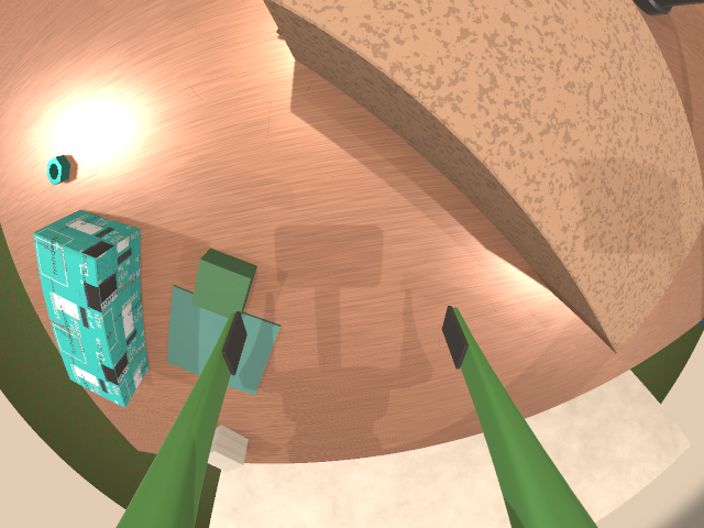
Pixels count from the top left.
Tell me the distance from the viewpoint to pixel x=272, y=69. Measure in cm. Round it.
13 centimeters

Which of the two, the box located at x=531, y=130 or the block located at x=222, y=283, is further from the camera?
the block

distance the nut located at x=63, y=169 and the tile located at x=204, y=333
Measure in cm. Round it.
17 centimeters

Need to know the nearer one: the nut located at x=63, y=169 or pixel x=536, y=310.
the nut located at x=63, y=169

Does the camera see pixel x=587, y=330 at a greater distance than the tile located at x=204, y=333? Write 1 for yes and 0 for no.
1

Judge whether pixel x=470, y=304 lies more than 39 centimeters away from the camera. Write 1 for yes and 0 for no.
0

